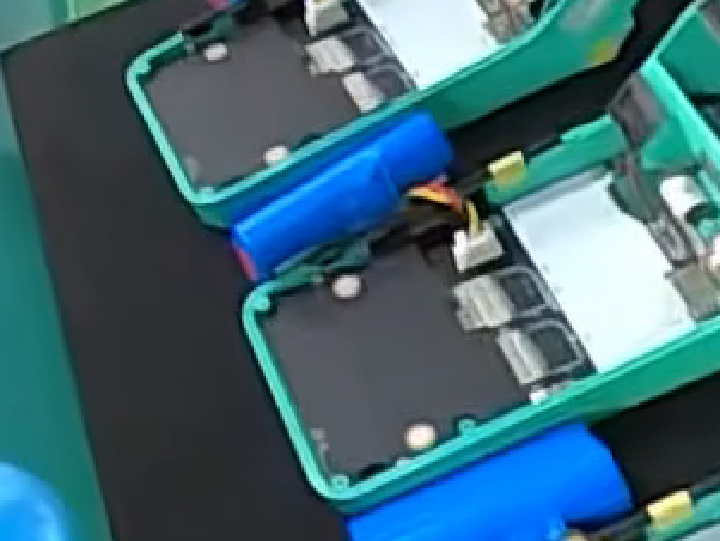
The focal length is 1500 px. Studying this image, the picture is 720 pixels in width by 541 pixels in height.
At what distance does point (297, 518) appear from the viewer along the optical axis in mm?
558

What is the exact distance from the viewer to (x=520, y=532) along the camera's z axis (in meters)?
0.371

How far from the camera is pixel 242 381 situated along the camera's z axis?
21.40 inches

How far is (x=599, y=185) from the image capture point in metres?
0.439

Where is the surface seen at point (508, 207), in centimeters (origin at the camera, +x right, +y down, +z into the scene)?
(4.3, -1.9, 43.7)

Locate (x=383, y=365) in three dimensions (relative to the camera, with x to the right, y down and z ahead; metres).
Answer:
(0.006, 0.026, 0.412)

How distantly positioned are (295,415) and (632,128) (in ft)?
0.404

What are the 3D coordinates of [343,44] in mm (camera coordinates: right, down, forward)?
(-5, -73, 483)

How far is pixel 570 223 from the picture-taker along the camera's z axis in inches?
17.09

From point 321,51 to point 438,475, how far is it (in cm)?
15.2

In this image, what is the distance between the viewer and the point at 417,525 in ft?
1.238

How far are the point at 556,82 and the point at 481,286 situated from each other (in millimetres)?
89

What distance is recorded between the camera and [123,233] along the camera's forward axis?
0.521 metres

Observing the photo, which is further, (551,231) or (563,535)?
(551,231)

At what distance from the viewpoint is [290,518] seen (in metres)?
0.559

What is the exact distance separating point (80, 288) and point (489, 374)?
0.191m

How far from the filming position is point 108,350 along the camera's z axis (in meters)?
0.556

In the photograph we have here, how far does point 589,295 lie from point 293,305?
0.082 metres

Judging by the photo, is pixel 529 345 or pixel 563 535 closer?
pixel 563 535

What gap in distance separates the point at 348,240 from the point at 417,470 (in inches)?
2.79
